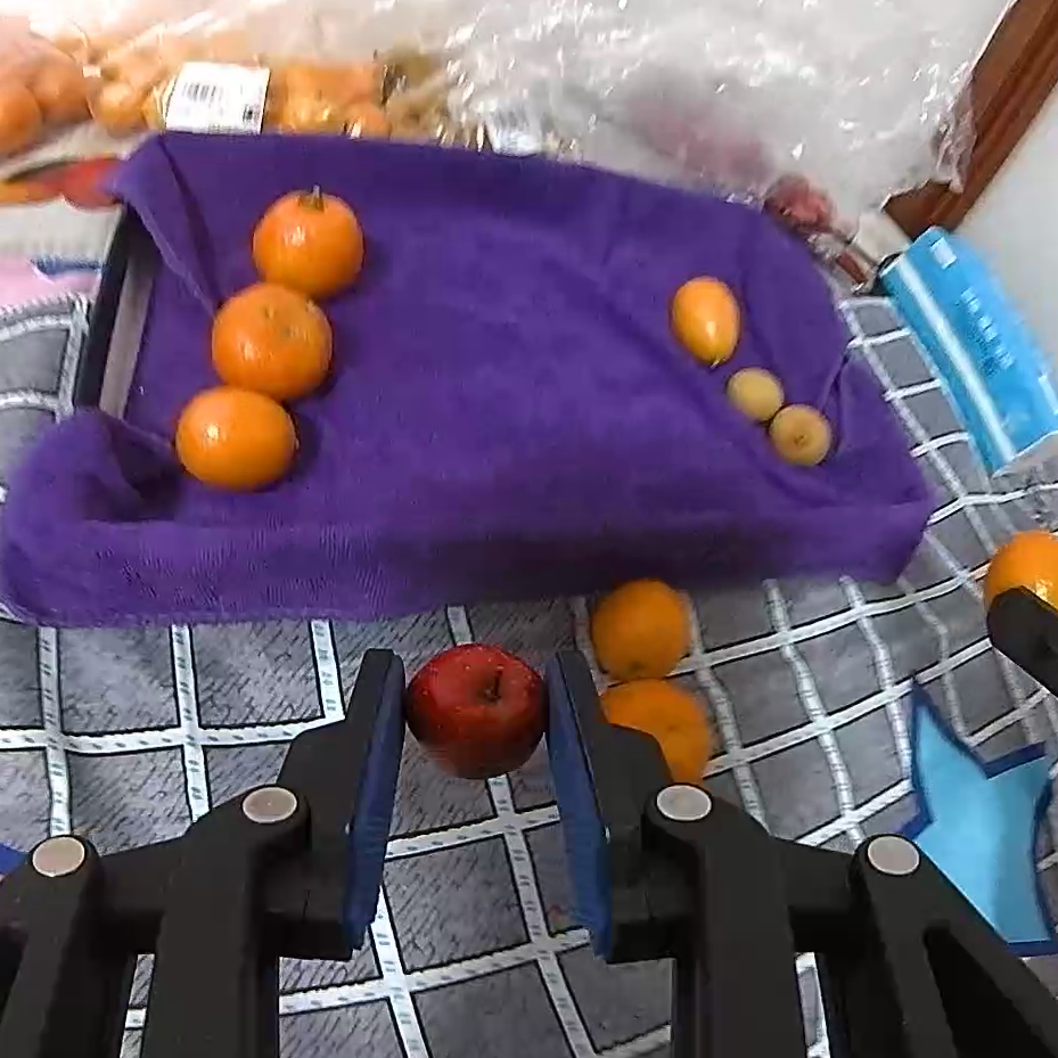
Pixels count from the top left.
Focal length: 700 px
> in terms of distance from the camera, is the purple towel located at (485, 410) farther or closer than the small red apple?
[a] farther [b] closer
a
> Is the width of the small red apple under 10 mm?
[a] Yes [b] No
b
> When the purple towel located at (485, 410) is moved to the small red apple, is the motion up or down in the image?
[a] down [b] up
a
